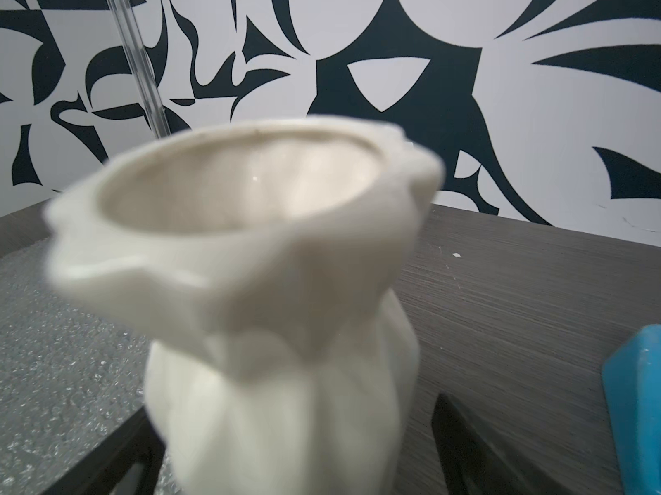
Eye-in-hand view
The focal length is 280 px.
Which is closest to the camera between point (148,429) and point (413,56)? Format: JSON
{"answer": "point (148,429)"}

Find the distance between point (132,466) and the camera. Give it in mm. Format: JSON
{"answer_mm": 71}

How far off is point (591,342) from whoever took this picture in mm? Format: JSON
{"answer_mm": 229}

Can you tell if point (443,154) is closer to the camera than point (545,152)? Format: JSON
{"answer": false}

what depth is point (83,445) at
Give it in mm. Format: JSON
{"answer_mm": 171}

